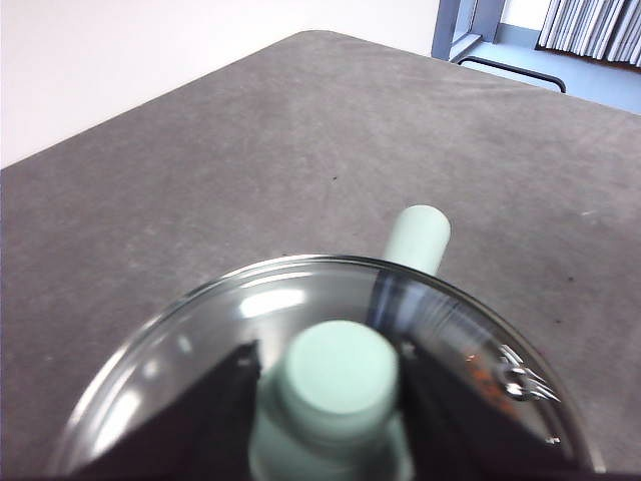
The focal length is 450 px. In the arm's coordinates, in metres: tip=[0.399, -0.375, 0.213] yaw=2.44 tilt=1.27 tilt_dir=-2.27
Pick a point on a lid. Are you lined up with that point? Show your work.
Lid: at (263, 303)
Where the gripper would land if lowered straight down: (331, 350)
Gap right in the picture ≈ -0.025 m
Gap up in the picture ≈ 0.039 m
Picture right, in the arm's axes = (cos(yaw), sin(yaw)) = (cos(2.44), sin(2.44)) = (-0.764, 0.645)
Picture up, in the arm's axes = (-sin(yaw), cos(yaw)) = (-0.645, -0.764)
Move = gap right × picture right + gap up × picture up = -0.025 × (-0.764, 0.645) + 0.039 × (-0.645, -0.764) = (-0.006, -0.046) m
Target = tip + move = (0.399, -0.375) + (-0.006, -0.046) = (0.393, -0.421) m
Distance to move = √((-0.006)² + (-0.046)²) = 0.046 m
Lined up (within 0.02 m)? 0.046 ≥ 0.02, so no
